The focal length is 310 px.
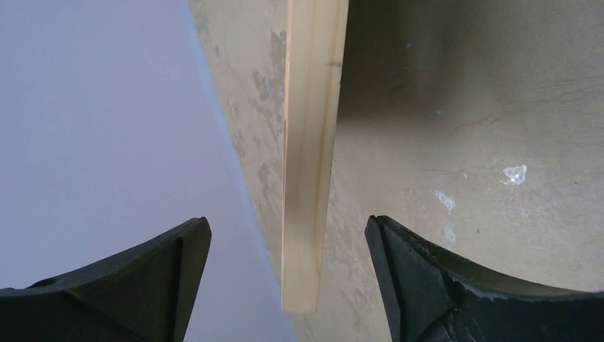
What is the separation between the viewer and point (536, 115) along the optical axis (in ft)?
0.749

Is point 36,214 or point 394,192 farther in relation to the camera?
point 36,214

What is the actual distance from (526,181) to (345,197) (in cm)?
22.0

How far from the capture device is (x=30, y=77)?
538 mm

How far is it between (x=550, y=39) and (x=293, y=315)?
0.616 metres

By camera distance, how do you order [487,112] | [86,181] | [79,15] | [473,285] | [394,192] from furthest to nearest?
1. [79,15]
2. [86,181]
3. [394,192]
4. [487,112]
5. [473,285]

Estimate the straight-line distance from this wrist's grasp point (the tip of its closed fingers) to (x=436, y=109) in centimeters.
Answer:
21.1

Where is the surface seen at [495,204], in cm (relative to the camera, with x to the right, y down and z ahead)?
(16.6, 2.6, 26.7)

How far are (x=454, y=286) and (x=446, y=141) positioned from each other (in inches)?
9.57

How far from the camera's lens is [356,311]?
465mm

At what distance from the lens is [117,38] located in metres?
0.629

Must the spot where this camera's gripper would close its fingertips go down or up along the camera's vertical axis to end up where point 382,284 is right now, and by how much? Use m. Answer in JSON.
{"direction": "down", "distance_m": 0.026}

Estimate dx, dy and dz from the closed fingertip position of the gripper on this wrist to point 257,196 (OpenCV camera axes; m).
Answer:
(-0.095, 0.021, 0.493)

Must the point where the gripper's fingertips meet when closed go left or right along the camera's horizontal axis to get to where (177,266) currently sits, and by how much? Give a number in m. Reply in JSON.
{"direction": "left", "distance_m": 0.040}

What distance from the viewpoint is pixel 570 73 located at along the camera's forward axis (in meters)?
0.208

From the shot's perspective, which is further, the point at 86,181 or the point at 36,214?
the point at 86,181

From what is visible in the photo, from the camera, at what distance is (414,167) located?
1.058 feet

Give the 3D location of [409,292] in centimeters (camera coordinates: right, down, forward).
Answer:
(3.6, 4.1, 10.6)

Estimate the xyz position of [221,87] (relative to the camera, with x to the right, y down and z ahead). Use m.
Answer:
(-0.180, -0.182, 0.648)

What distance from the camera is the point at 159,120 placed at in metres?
0.641

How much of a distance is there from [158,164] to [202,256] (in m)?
0.547

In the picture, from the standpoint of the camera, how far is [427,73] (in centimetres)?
28.7

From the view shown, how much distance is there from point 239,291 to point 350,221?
36.2 centimetres

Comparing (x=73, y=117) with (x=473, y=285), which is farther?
(x=73, y=117)

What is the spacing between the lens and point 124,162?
590mm

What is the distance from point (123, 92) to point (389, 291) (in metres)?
0.667

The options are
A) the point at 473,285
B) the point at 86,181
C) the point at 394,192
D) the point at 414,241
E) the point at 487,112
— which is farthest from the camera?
the point at 86,181
